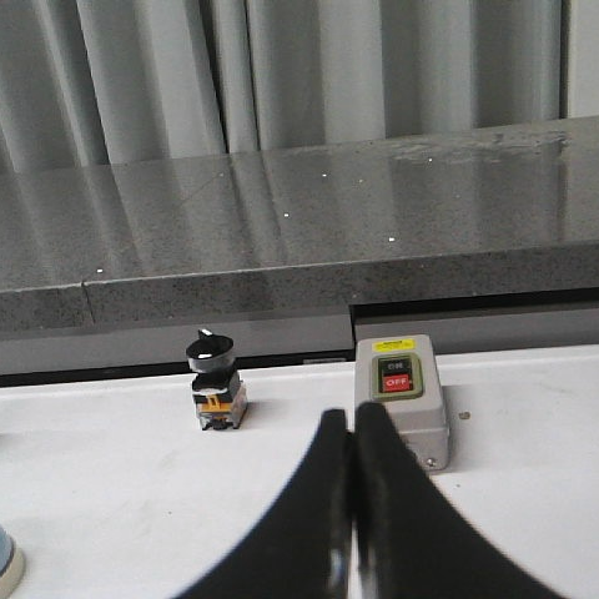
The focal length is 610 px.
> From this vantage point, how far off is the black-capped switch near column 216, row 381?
Roughly 45.0 centimeters.
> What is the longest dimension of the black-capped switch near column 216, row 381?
Roughly 7.4 centimeters.
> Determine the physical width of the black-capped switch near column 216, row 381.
Roughly 3.3 centimeters.
